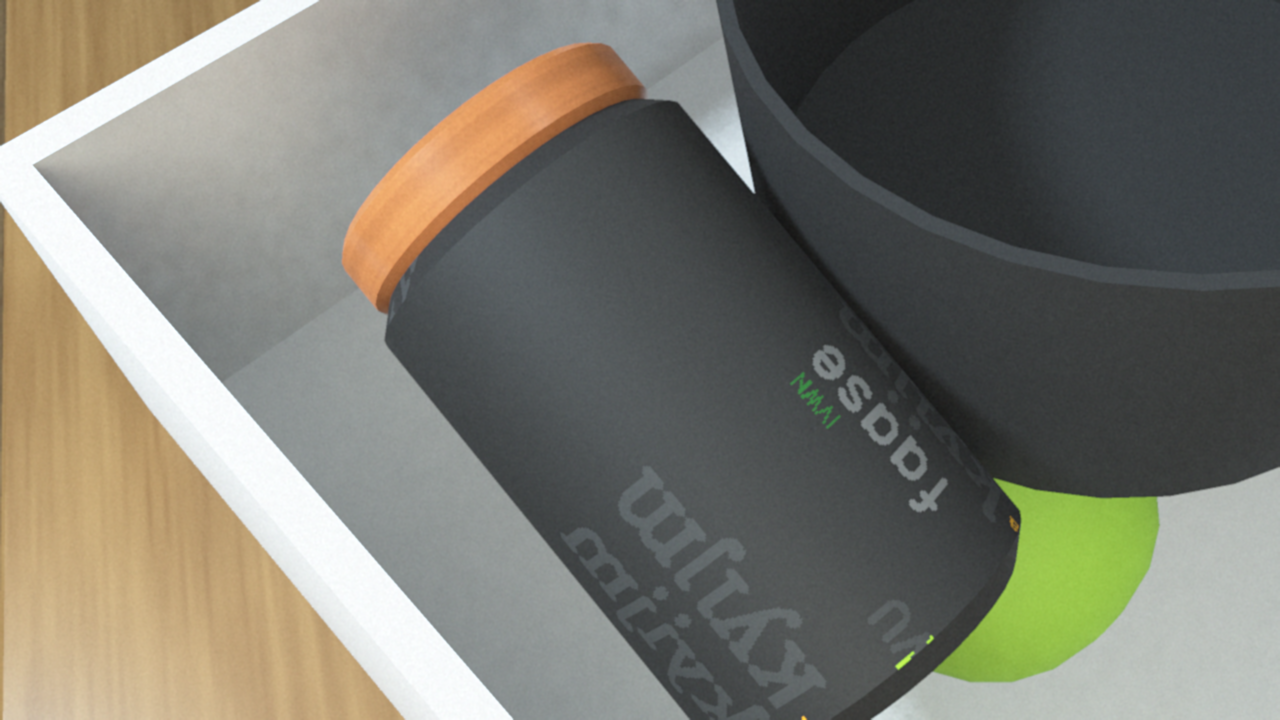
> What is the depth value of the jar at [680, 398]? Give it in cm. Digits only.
20.9
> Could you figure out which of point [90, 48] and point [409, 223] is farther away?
point [90, 48]
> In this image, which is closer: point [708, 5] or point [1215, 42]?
point [1215, 42]
